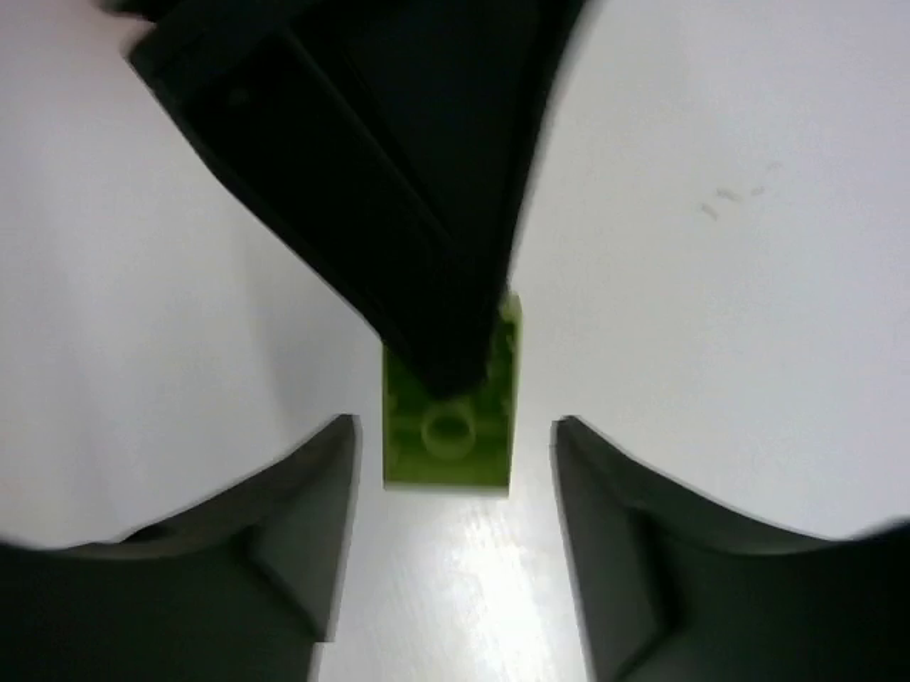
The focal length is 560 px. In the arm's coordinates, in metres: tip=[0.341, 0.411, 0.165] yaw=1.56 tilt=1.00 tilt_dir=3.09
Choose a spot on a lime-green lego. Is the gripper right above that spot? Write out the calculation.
Lime-green lego: at (452, 441)
Spot straight below the gripper: (454, 429)
Error right in the image ~ -0.001 m
Error up in the image ~ -0.003 m
Image right, in the arm's axes = (cos(yaw), sin(yaw)) = (cos(1.56), sin(1.56)) = (0.011, 1.000)
Image up, in the arm's axes = (-sin(yaw), cos(yaw)) = (-1.000, 0.011)
Move = error right * image right + error up * image up = -0.001 * (0.011, 1.000) + (-0.003) * (-1.000, 0.011) = (0.003, -0.001) m
New position = tip + move = (0.341, 0.411) + (0.003, -0.001) = (0.344, 0.410) m
Length of the move = sqrt(0.003**2 + (-0.001)**2) = 0.003 m
Lined up (within 0.02 m)? 0.003 < 0.02, so yes
